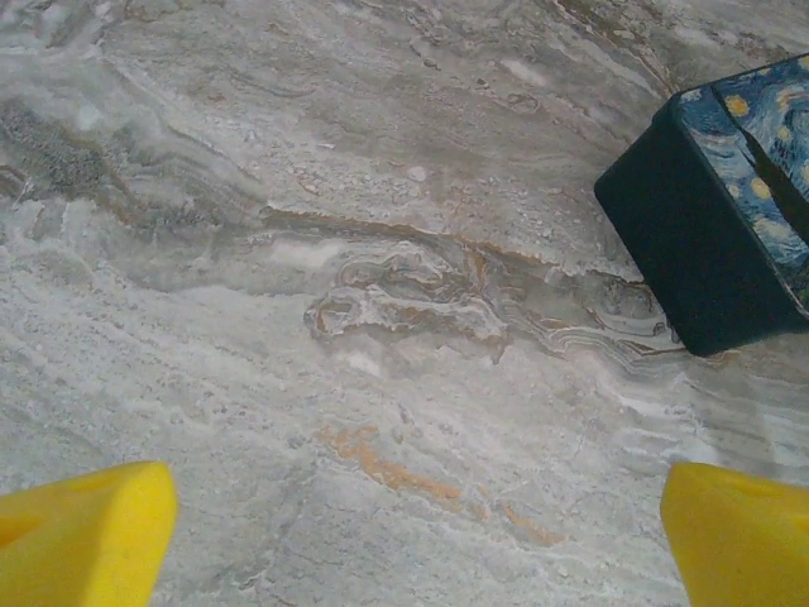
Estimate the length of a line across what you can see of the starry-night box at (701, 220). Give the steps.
Actual span ≈ 14.1 cm
Edge pixels: (701, 86), (701, 354)
Apparent span = 354 − 86 = 268 px
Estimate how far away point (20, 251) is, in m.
0.231
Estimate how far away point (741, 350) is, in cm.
29.0
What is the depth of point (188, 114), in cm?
27.1
